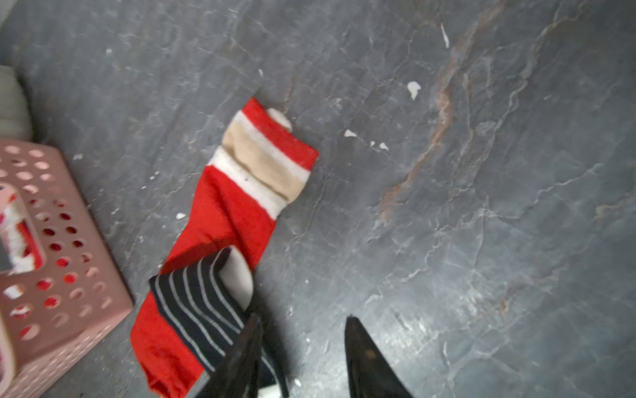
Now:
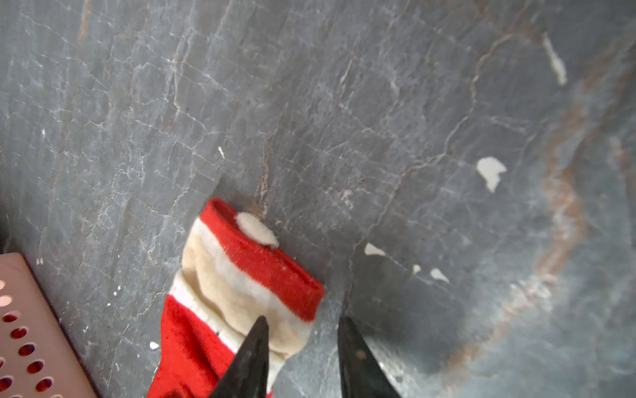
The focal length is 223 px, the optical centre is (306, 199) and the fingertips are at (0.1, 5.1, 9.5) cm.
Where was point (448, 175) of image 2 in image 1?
[393, 90]
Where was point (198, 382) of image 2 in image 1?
[221, 226]
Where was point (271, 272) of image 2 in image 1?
[287, 142]
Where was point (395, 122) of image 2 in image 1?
[369, 60]
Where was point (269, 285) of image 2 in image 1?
[284, 150]
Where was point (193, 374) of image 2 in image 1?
[218, 220]
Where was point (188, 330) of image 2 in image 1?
[217, 192]
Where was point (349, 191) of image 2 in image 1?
[340, 98]
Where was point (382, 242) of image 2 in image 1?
[355, 129]
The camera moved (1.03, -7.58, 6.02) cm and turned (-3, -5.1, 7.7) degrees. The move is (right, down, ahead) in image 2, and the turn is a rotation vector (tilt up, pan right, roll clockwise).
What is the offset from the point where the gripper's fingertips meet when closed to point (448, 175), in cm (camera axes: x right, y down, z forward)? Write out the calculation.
Same point in image 1: (393, 90)
Lens distortion: small, but non-square pixels can throw off triangulation
Depth by eye ≈ 8.0 cm
Right of the camera = (x - centre x) * depth / focal length = (448 - 306) * 8.0 / 223 = 5.1 cm
Down from the camera = (y - centre y) * depth / focal length = (175 - 199) * 8.0 / 223 = -0.9 cm
From the fingertips = (right, down, depth) - fingertips = (5.1, -0.9, 8.0) - (0.1, 5.1, 9.5) = (5.0, -6.0, -1.5) cm
Would the fingertips close on that exact spot? no
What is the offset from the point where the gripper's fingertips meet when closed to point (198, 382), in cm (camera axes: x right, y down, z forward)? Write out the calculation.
Same point in image 1: (221, 226)
Lens distortion: small
With the camera's turn undone = (221, 226) rotated by (3, 5.1, -7.7) degrees = (247, 223)
Disparity in y = 223 - 382 = -159 px
Pixels from centre = 223 - 199 = 24 px
Depth = (focal length * move down - pixels from centre * move ahead) / disparity = (223 * (-7.58) - 24 * 6.02) / (-159) = (-1690.34 - 144.48) / (-159) = -1834.82 / (-159) = 11.5 cm
Right of the camera ≈ -5.5 cm
Down from the camera ≈ 8.8 cm
From the fingertips = (right, down, depth) - fingertips = (-5.5, 8.8, 11.5) - (0.1, 5.1, 9.5) = (-5.6, 3.7, 2.0) cm
Would the fingertips close on that exact spot? no
